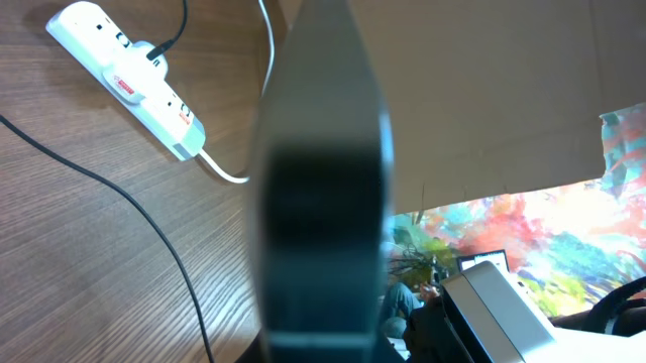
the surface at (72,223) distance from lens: 317 mm
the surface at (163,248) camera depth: 402 mm
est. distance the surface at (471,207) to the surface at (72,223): 2320 mm
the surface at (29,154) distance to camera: 298 mm
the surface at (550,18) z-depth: 688 mm
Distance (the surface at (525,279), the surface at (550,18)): 2180 mm
